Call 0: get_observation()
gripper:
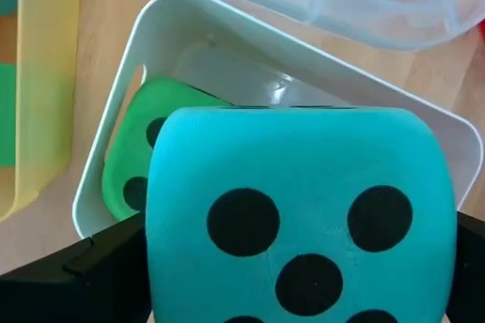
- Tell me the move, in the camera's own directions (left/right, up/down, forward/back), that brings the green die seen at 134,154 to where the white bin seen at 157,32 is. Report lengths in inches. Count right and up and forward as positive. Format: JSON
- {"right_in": 0.3, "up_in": 2.5, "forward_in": 0.4}
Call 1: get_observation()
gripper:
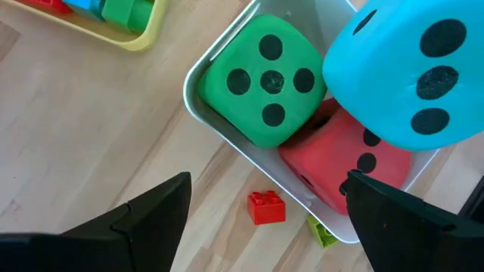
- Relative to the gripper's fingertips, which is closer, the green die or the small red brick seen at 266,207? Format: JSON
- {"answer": "green die"}
